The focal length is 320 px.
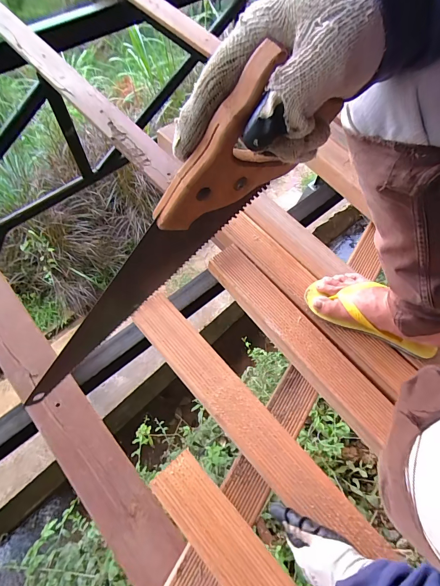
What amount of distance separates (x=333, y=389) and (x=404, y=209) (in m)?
0.317

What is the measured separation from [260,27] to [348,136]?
0.182m

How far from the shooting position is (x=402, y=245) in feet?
1.269

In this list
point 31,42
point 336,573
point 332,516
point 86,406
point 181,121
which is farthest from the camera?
point 31,42

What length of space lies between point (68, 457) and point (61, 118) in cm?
143.1

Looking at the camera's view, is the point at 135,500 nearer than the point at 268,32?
No

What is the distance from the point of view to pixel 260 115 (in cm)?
19.7

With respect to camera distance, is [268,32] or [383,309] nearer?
[268,32]

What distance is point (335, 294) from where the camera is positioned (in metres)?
0.571

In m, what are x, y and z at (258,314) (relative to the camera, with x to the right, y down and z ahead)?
(0.070, 0.040, 0.586)

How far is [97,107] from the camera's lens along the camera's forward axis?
1.004 metres

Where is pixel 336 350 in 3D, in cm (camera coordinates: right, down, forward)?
(20.5, 10.2, 56.2)

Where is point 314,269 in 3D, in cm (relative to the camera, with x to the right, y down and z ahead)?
(18.8, -4.7, 63.3)

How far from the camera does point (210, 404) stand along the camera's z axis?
50.3 cm

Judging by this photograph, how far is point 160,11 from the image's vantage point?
1.369 meters

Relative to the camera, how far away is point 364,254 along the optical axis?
0.695 meters

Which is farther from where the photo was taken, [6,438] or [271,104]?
[6,438]

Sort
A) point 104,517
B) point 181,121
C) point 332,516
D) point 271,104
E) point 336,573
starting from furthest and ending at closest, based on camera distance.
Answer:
point 104,517, point 332,516, point 336,573, point 181,121, point 271,104

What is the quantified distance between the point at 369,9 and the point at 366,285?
17.74 inches

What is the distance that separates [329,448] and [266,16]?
5.046ft

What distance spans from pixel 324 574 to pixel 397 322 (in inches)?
13.48

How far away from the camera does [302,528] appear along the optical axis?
41.0cm

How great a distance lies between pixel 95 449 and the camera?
0.557 metres
